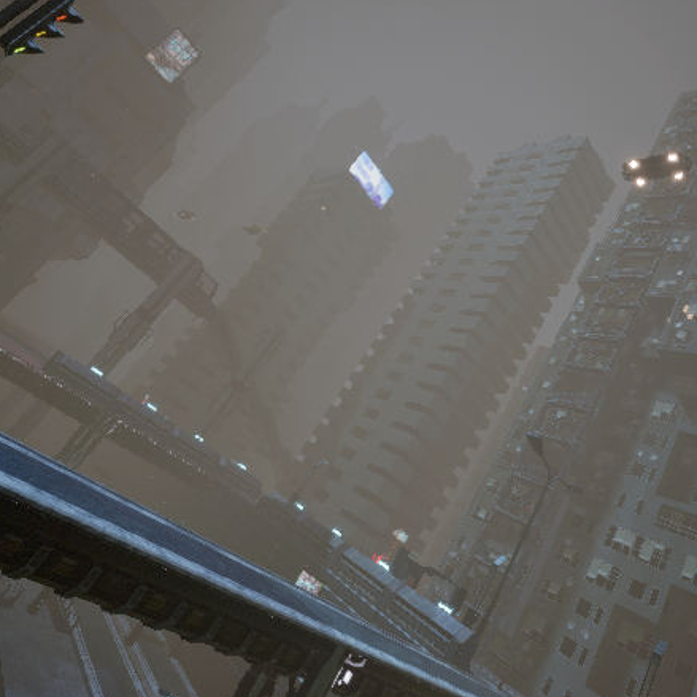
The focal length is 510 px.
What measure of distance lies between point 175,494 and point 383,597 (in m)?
31.8

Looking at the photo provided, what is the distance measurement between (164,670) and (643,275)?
54.6m

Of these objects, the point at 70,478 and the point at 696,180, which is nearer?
the point at 70,478

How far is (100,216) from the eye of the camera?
2149 inches

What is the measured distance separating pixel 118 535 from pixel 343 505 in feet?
165

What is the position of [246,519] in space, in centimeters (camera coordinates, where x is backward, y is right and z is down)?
(-4714, -892, 1521)

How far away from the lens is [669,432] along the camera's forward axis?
1654 inches

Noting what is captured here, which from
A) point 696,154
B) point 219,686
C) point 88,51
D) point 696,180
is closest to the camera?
point 219,686

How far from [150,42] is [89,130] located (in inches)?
691

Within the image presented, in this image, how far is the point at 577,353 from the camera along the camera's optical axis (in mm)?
51047

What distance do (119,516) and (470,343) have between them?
55406 mm

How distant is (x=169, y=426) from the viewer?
161 feet

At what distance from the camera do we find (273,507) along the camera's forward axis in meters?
46.5

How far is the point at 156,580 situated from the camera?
1380 centimetres

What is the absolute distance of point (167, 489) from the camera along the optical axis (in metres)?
59.5

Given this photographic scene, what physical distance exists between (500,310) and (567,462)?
29812 millimetres

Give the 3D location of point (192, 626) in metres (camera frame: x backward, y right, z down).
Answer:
(-15.02, -4.30, 7.74)

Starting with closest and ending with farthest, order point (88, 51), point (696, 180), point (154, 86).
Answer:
point (696, 180), point (88, 51), point (154, 86)

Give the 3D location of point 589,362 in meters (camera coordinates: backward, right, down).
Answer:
(-49.37, 24.24, 1.33)

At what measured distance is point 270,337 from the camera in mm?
66101

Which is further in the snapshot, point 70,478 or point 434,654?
point 434,654

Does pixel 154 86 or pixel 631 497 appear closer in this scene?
pixel 631 497

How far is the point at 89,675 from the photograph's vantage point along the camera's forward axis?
108 feet
